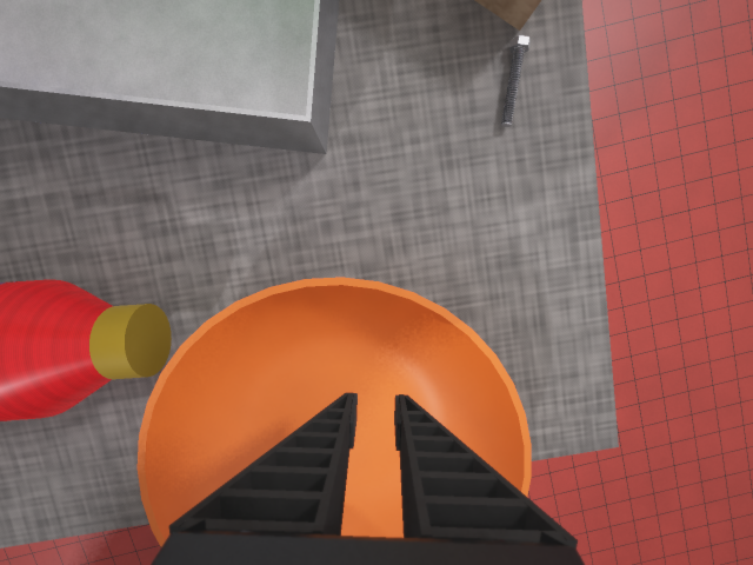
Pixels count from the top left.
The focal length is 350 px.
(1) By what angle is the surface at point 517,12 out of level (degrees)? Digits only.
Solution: 90
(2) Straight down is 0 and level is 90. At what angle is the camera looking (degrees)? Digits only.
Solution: 7
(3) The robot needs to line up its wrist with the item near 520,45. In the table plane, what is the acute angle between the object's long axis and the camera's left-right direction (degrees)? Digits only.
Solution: 82
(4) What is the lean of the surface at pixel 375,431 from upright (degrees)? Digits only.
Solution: 90
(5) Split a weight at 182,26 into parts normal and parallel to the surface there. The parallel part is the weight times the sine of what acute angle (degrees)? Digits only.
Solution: 0
